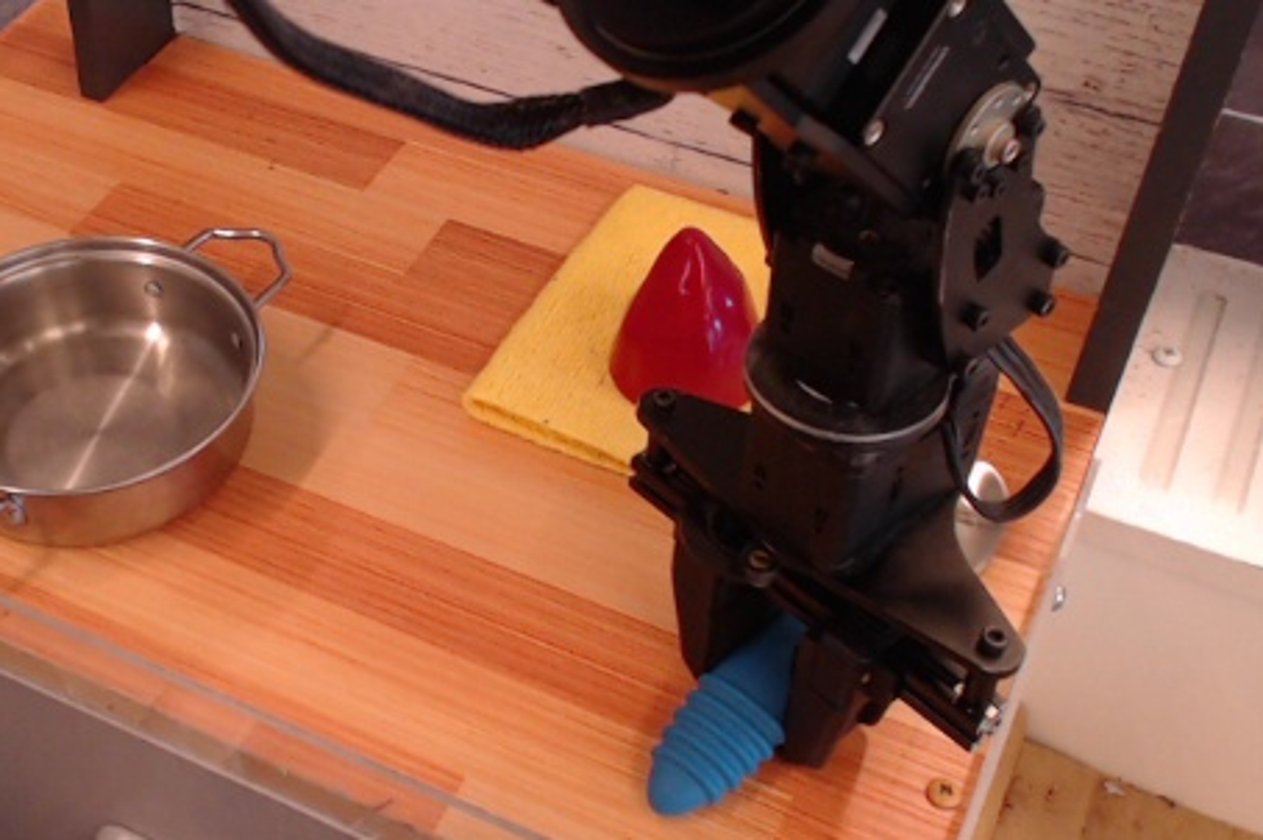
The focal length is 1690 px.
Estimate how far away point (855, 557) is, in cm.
35.2
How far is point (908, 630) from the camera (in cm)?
34.6
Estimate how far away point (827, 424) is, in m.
0.324
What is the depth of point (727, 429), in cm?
38.8
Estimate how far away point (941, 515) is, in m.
0.366
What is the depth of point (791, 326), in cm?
32.6
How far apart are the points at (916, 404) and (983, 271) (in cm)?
3.3
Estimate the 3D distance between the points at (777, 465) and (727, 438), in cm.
3.5
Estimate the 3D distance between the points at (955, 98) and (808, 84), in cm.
3.5
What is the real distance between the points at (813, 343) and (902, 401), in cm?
2.1
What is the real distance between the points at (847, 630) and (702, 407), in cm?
6.1
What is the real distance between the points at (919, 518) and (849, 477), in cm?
3.9
